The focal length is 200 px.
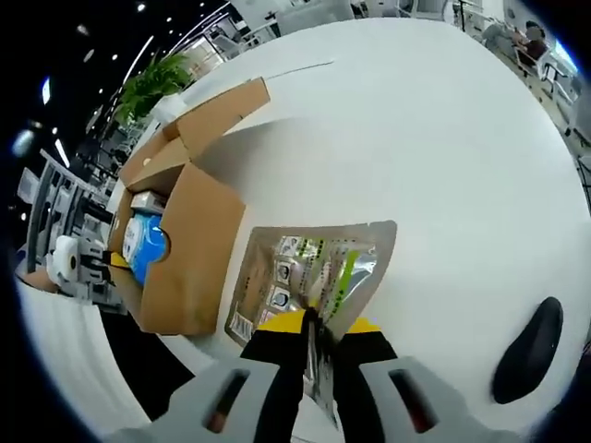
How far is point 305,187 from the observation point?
0.648 feet

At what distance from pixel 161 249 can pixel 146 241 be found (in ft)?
0.208

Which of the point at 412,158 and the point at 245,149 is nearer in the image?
the point at 412,158

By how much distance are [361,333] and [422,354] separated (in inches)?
3.24

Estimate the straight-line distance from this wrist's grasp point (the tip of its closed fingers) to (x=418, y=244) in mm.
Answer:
87

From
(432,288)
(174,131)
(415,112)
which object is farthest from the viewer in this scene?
(174,131)

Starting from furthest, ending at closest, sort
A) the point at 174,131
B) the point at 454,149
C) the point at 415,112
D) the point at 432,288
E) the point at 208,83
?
the point at 208,83
the point at 174,131
the point at 415,112
the point at 454,149
the point at 432,288

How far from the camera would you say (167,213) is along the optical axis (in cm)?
12.6

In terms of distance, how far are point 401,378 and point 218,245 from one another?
0.186 metres

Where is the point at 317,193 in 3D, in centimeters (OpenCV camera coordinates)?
(0.7, -3.2, 19.0)

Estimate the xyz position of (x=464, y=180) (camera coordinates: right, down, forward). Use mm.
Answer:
(146, -43, 138)

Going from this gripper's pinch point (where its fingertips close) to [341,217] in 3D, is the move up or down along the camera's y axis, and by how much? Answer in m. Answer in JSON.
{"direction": "up", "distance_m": 0.063}

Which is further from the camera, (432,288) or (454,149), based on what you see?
(454,149)

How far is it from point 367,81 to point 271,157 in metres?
0.197

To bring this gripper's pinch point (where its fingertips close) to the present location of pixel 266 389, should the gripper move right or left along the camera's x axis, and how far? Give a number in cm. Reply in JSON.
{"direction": "left", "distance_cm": 2.6}

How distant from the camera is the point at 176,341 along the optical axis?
0.631 ft

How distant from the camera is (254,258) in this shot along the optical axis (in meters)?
0.183

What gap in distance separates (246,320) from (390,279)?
134mm

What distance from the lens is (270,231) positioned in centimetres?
18.8

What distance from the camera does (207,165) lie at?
0.963ft

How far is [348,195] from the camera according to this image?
0.580 ft

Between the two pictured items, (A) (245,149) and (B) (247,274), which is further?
(A) (245,149)

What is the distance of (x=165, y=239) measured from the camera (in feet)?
0.418

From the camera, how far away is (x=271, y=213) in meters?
0.201

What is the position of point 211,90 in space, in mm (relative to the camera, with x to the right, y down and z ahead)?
(-372, -509, 534)

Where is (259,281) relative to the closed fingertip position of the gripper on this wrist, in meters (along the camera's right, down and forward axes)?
(-0.058, -0.005, 0.039)

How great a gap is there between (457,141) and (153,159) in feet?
1.627
